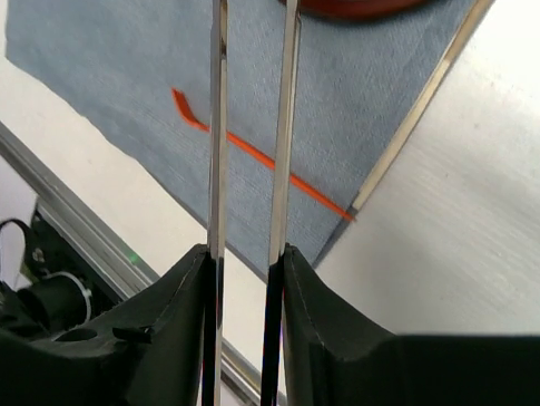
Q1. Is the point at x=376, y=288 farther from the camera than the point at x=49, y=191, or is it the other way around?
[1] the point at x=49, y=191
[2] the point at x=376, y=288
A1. [1] the point at x=49, y=191

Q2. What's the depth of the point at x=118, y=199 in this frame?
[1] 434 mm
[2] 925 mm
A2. [1] 434 mm

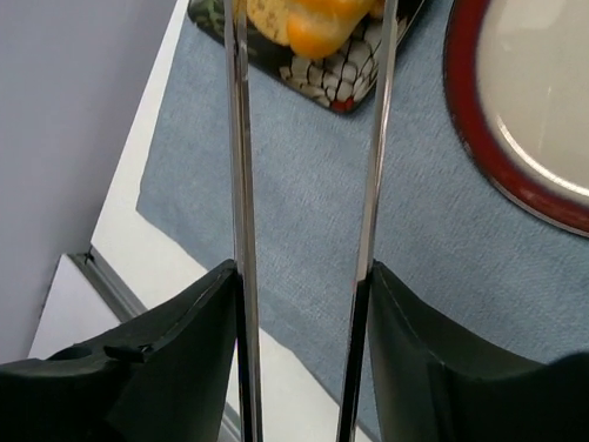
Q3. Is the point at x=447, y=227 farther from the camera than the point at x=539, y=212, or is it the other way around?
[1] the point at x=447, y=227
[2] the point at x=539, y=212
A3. [1] the point at x=447, y=227

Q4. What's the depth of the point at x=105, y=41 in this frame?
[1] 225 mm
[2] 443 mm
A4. [2] 443 mm

